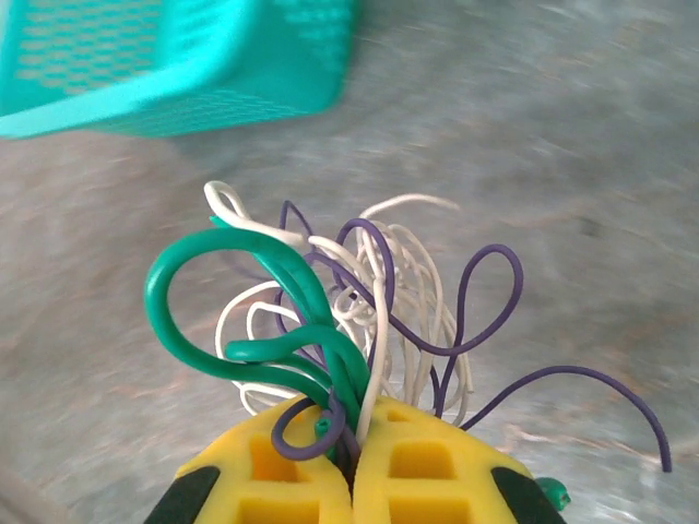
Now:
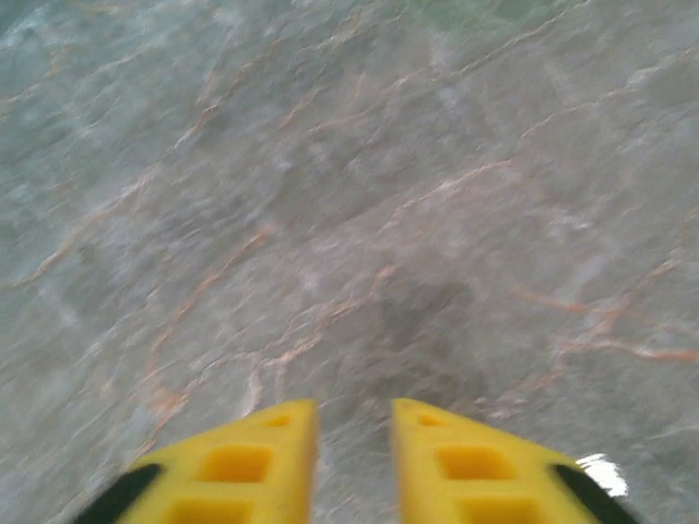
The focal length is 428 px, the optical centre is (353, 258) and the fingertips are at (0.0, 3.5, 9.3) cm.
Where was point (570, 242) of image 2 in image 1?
out of view
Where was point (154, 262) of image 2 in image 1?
[665, 263]
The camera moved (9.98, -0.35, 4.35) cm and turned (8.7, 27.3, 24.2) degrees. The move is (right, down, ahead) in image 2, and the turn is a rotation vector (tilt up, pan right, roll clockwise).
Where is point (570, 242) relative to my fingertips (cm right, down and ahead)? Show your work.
Match in image 1: out of view, so can't triangulate
Depth by eye ≈ 13.0 cm
Right of the camera = (x - centre x) * depth / focal length = (570 - 353) * 13.0 / 428 = 6.6 cm
Down from the camera = (y - centre y) * depth / focal length = (242 - 258) * 13.0 / 428 = -0.5 cm
Offset = (right, down, depth) - fingertips = (6.6, -0.5, 13.0) - (0.0, 3.5, 9.3) = (6.6, -4.0, 3.7) cm
If I closed now, would that point be between the fingertips? no
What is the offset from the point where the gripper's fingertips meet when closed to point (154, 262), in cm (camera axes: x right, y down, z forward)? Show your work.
Match in image 1: (665, 263)
Lens distortion: small
Corrected for the turn = (665, 263) rotated by (-8.7, -27.3, -24.2) degrees = (416, 254)
Disparity in x = 416 - 154 = 262 px
Pixels from centre = 416 - 353 = 63 px
Depth = (focal length * move right - pixels from centre * move ahead) / disparity = (428 * 9.98 - 63 * 4.35) / 262 = (4271.44 - 274.05) / 262 = 3997.39 / 262 = 15.3 cm
Right of the camera = (x - centre x) * depth / focal length = (154 - 353) * 15.3 / 428 = -7.1 cm
Down from the camera = (y - centre y) * depth / focal length = (262 - 258) * 15.3 / 428 = 0.1 cm
Offset = (right, down, depth) - fingertips = (-7.1, 0.1, 15.3) - (0.0, 3.5, 9.3) = (-7.1, -3.4, 6.0) cm
If I closed now, would that point be between the fingertips? no
